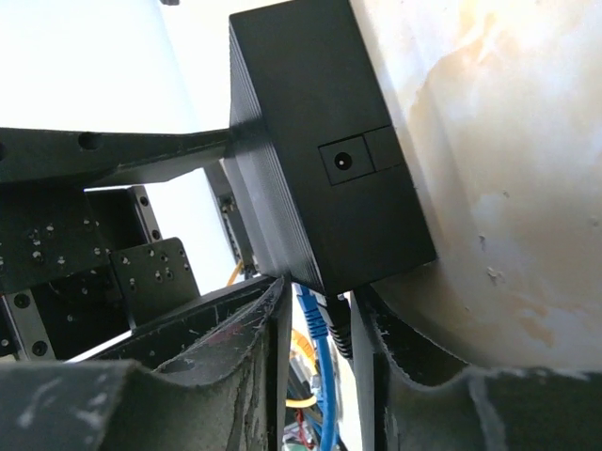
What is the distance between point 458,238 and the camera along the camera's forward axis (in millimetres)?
82

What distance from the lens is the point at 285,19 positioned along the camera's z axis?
95 millimetres

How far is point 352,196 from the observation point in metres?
0.095

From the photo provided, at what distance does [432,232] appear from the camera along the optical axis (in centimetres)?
9.1

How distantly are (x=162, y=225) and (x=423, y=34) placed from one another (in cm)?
79.9

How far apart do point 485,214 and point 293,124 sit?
0.157 feet

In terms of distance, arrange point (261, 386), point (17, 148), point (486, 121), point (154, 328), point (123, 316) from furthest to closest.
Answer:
point (123, 316), point (154, 328), point (17, 148), point (261, 386), point (486, 121)

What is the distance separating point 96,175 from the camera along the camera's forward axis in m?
0.181

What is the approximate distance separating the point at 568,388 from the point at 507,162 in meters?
0.040

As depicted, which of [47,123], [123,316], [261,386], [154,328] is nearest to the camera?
[261,386]

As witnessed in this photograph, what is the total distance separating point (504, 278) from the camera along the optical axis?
7.2cm

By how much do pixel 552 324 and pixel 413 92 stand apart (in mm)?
50

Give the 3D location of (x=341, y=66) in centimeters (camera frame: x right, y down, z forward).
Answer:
(1.0, -3.7, 9.4)

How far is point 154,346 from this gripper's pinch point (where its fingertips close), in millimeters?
82

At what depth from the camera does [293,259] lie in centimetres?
12.2

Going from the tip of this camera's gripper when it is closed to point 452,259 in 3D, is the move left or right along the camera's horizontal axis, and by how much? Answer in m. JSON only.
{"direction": "right", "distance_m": 0.025}

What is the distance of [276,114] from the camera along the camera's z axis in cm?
9.6

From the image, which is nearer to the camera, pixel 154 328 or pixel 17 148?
pixel 17 148

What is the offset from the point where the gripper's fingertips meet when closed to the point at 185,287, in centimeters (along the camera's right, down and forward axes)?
(-7.2, 1.4, 8.5)

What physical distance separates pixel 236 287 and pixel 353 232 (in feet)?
0.398

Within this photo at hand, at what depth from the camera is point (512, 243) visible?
0.067 metres

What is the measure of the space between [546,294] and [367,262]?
4.1 centimetres

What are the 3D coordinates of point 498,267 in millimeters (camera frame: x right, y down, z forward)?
(37, 8, 73)

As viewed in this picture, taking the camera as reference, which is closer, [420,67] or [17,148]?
[420,67]

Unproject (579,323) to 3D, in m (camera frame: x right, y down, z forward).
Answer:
(0.042, 0.015, 0.058)

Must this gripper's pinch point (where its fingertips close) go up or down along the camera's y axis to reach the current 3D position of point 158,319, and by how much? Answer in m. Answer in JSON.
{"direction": "down", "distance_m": 0.023}

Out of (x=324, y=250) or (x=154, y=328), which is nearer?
(x=324, y=250)
